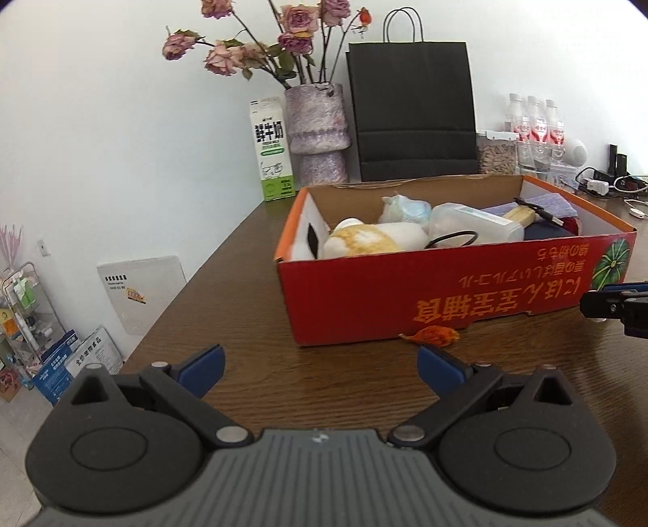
Q: How far back from the lens is point column 69, row 176? Use inches.
A: about 31.2 inches
Q: How far away does point column 446, row 198 sit from the point where this was shot? Use inches.
A: about 15.5 inches
Q: How far is it from point column 482, row 134 over to point column 69, row 176? Use inches.
A: about 51.7 inches
Q: depth check: point column 510, row 112 vs point column 450, row 46, which is farther
A: point column 510, row 112
Q: If I'm looking through this camera, how far away is point column 482, row 134? Use inches.
A: about 21.4 inches
